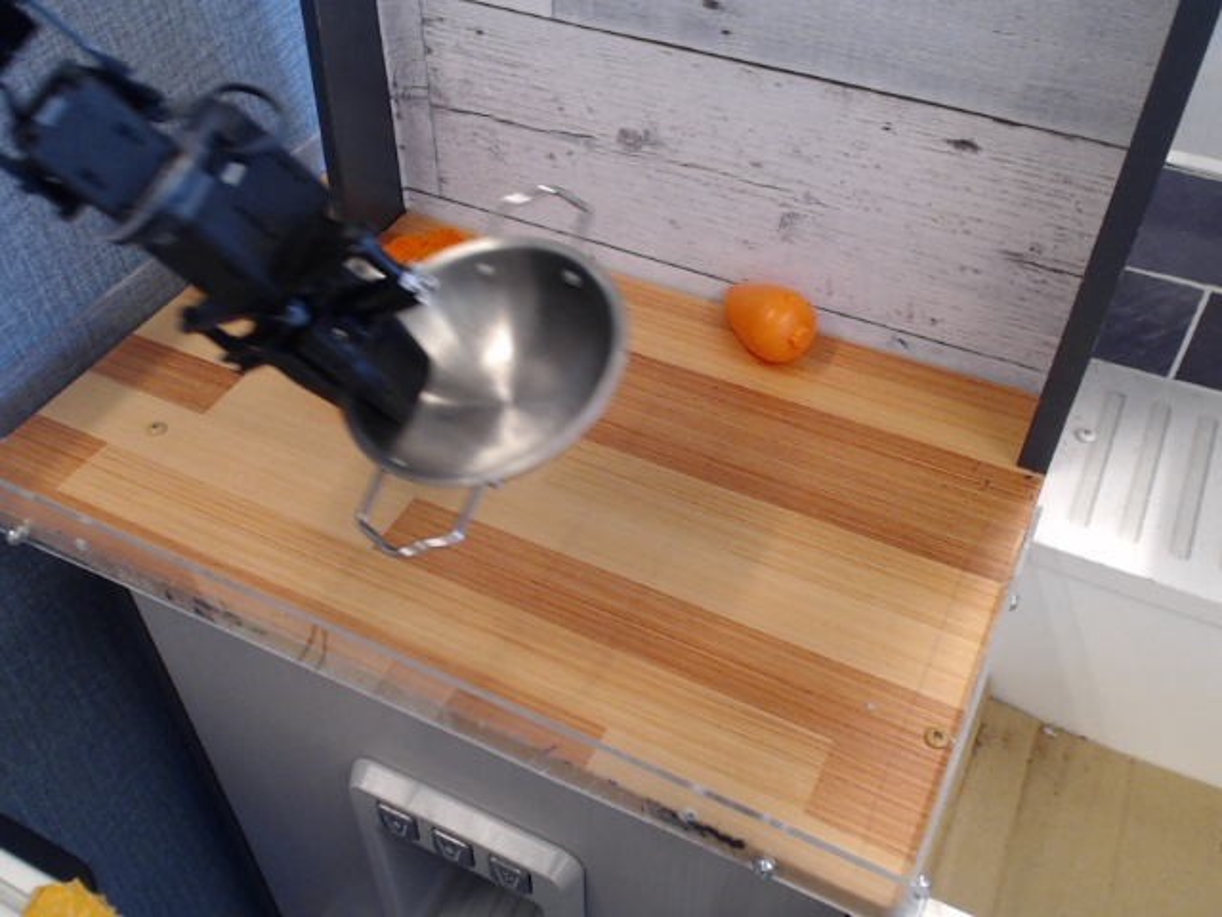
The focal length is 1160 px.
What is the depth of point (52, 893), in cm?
25.7
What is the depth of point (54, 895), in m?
0.257
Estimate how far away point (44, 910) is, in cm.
25.5
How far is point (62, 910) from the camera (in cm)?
25.5
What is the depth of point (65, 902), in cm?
25.6
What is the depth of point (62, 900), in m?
0.256
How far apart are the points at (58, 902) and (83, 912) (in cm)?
0.7
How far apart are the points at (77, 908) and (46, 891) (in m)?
0.009
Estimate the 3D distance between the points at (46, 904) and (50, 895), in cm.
0.2
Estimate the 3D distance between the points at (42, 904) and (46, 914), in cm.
0.3
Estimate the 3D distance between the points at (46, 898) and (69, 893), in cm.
0.5
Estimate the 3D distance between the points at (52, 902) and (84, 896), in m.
0.007
